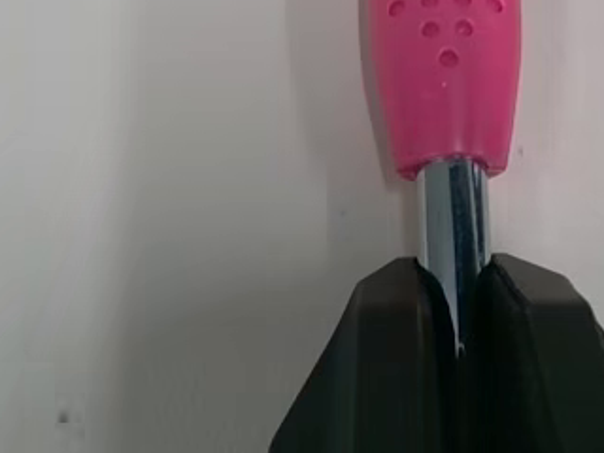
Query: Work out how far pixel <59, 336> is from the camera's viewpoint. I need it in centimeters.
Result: 11.1 centimetres
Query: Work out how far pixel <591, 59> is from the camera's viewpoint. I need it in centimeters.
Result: 11.0 centimetres
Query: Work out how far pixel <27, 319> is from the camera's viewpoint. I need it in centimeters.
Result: 11.2 centimetres
